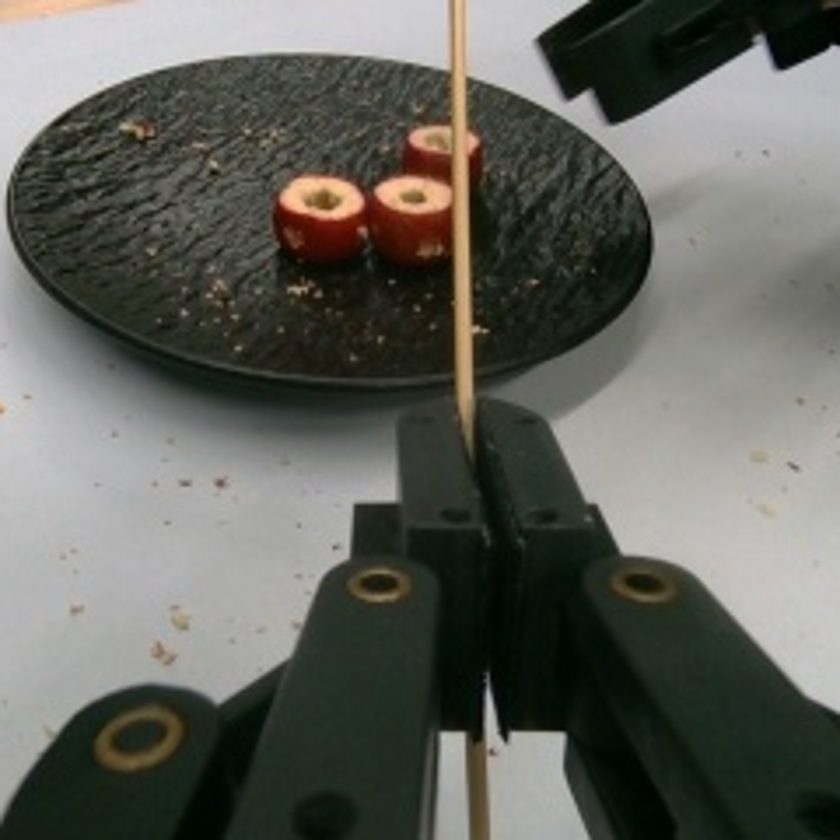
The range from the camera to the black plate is 24.6 cm.
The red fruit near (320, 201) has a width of 2.8 cm.
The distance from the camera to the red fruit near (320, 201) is 24.4 cm.
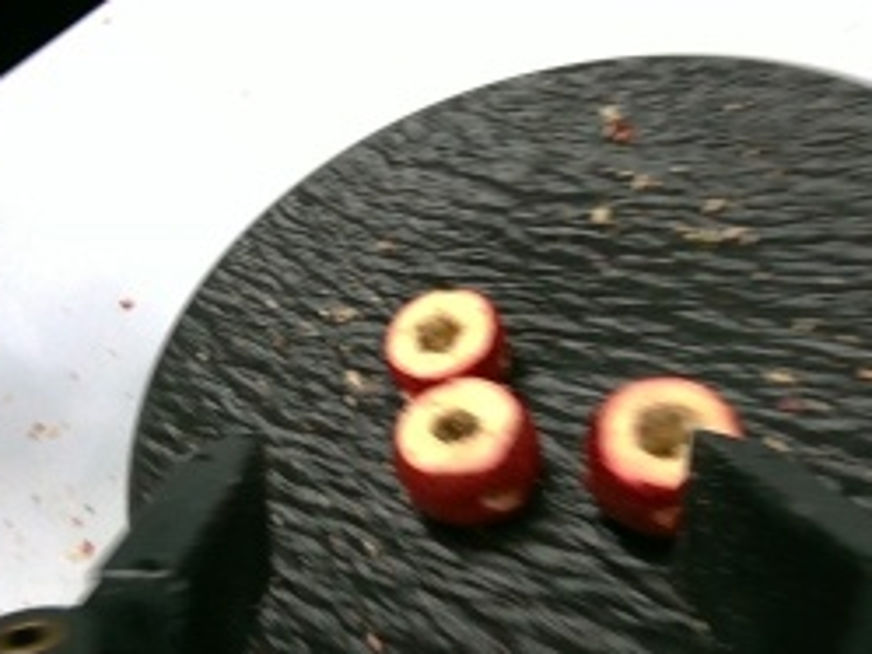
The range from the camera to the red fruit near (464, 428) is 16.2 cm.
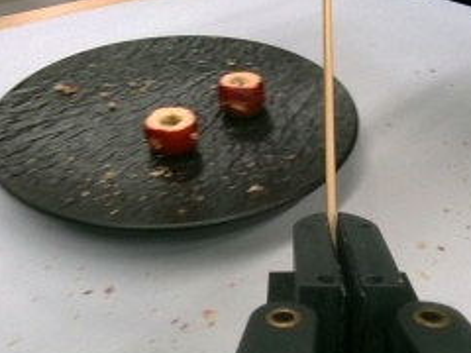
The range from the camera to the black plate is 22.3 cm.
